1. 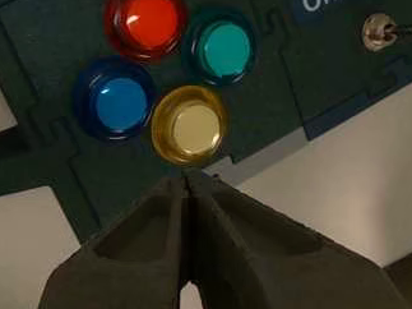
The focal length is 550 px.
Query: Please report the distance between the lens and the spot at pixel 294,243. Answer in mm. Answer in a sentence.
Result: That's 96 millimetres.
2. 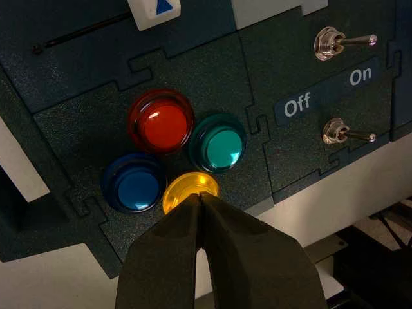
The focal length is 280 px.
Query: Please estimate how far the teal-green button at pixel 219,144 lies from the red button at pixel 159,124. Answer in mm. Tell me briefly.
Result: Around 32 millimetres, point to point.
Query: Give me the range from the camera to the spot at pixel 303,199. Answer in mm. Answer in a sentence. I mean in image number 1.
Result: I'd say 376 millimetres.
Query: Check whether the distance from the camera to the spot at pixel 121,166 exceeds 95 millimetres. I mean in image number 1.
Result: yes
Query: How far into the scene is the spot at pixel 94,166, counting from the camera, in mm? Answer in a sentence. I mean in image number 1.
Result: It's roughly 212 millimetres from the lens.
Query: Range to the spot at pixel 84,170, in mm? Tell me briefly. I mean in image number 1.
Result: Roughly 210 millimetres.
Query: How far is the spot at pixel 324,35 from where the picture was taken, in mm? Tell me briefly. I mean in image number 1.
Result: Maybe 241 millimetres.
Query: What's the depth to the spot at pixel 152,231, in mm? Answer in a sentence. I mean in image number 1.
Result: I'd estimate 101 millimetres.
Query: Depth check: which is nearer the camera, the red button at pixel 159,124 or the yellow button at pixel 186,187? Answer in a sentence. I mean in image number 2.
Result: The red button is in front.
